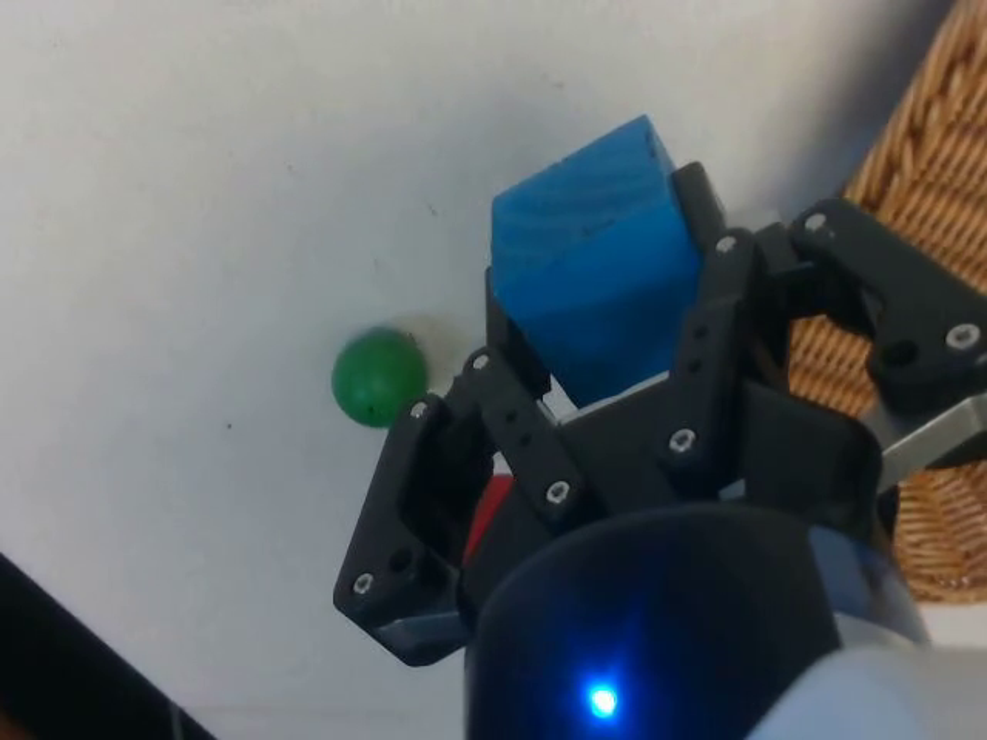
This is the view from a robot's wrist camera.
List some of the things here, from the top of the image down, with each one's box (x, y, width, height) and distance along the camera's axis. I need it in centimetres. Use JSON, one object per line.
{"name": "wicker basket", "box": [791, 0, 196, 603], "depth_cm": 35.7}
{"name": "green ball", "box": [332, 328, 95, 99], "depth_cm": 40.3}

